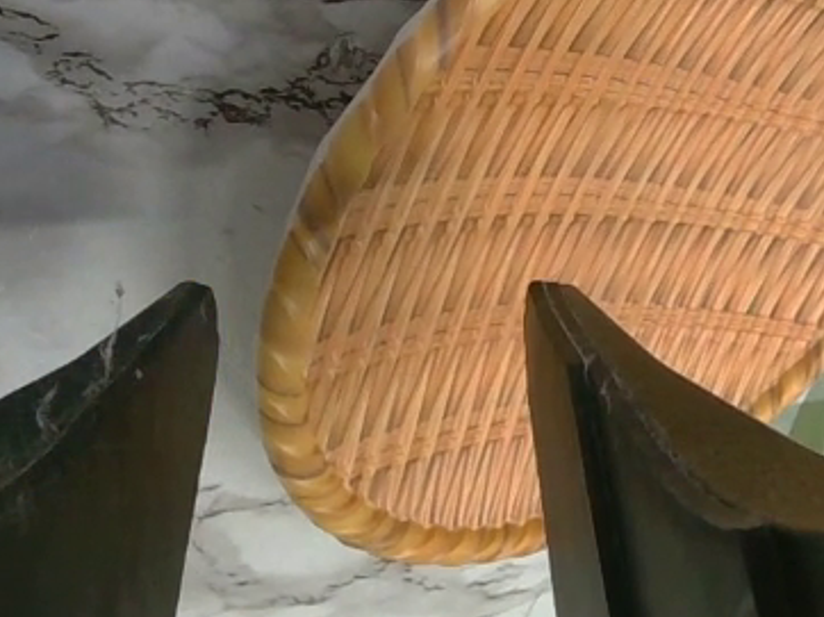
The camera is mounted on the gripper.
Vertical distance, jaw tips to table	1.3 inches
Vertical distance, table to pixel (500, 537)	0.9 inches
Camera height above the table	5.2 inches
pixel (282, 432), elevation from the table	1.0 inches
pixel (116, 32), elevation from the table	0.0 inches
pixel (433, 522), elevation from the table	0.8 inches
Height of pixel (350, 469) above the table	0.8 inches
